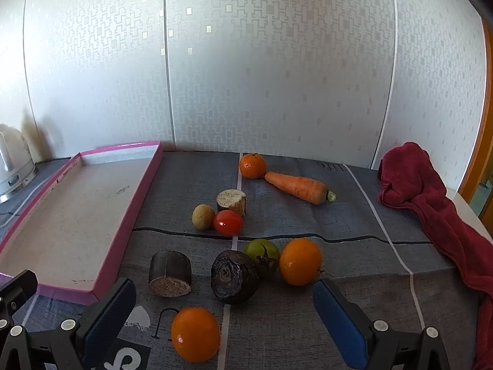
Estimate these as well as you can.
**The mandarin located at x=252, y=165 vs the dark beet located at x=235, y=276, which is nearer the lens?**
the dark beet

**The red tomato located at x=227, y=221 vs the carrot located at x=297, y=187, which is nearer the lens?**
the red tomato

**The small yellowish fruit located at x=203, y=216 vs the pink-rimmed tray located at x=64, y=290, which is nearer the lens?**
the pink-rimmed tray

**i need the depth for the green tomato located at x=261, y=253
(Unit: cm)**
16.8 centimetres

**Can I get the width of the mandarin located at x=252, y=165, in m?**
0.039 metres

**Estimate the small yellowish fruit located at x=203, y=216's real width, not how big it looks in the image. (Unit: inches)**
0.9 inches

